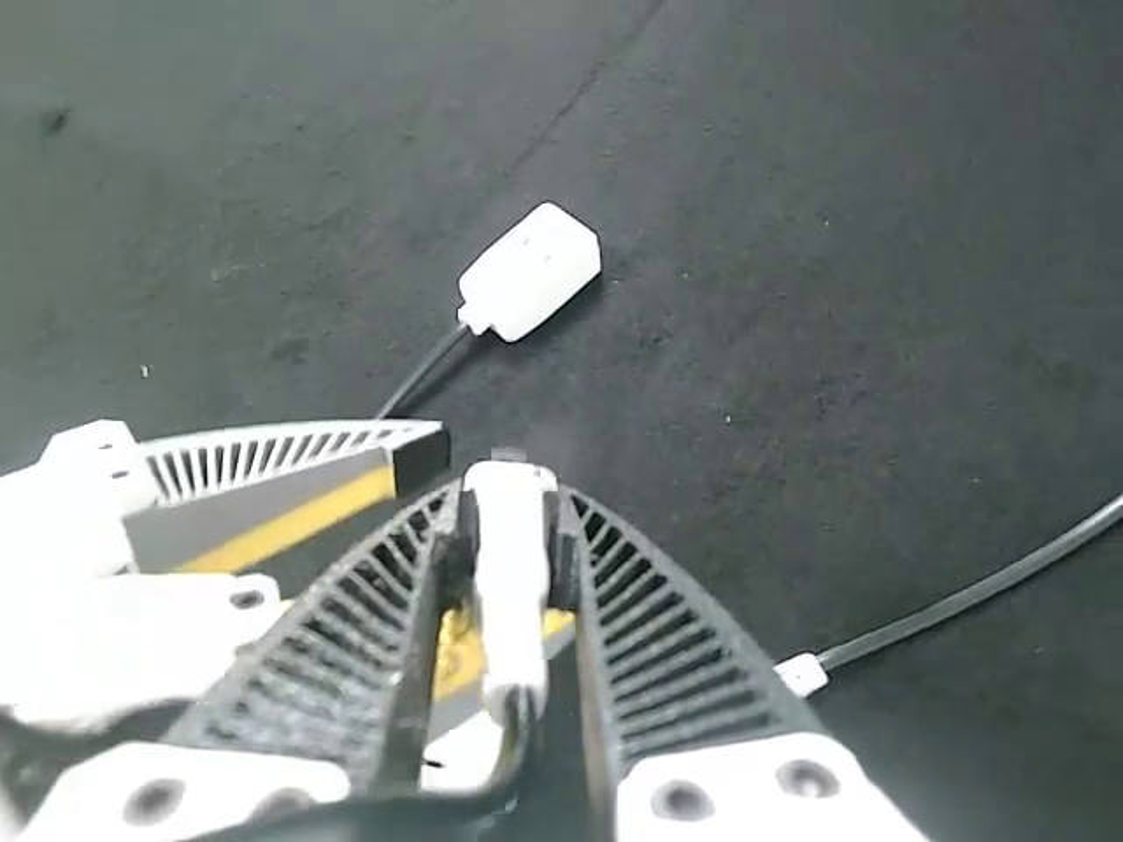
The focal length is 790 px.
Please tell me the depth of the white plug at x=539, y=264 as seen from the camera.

28.6 centimetres.

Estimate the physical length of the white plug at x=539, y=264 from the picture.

5.6 centimetres.

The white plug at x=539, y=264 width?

3.2 centimetres.

